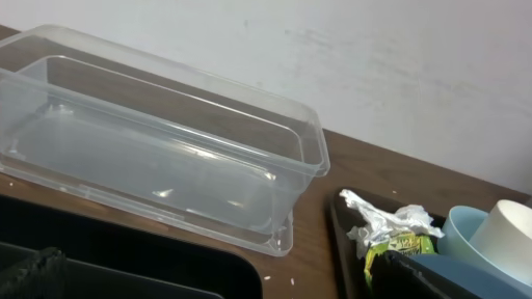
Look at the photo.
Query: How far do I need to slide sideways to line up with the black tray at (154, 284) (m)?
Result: Left by 0.052 m
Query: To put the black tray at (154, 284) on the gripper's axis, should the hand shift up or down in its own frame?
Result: Down
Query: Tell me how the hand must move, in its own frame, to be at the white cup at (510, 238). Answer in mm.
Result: Right by 290 mm / down by 154 mm / forward by 190 mm
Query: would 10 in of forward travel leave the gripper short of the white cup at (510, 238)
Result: No
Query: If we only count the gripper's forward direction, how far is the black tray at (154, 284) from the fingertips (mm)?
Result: 119 mm
